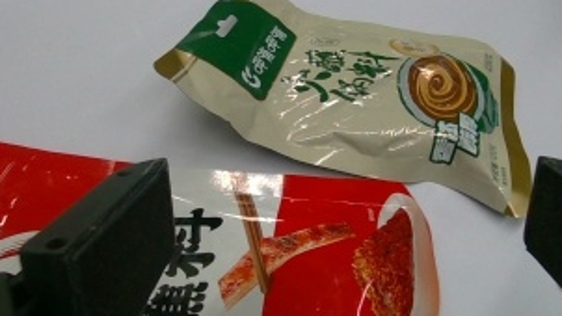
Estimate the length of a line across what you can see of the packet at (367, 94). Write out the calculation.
Actual size: about 17.3 cm
Endpoints: (179, 44), (517, 135)
Apparent size = sqrt((517 - 179)^2 + (135 - 44)^2) = 350 px
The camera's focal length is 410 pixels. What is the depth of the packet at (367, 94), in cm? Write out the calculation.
Distance = focal length * actual size / apparent size = 410 * 17.3 / 350 = 20.3 cm
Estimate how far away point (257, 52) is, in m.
0.22
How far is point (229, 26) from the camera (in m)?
0.22
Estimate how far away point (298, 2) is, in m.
0.28
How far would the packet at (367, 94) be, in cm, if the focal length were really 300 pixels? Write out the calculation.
Distance = focal length * actual size / apparent size = 300 * 17.3 / 350 = 14.8 cm
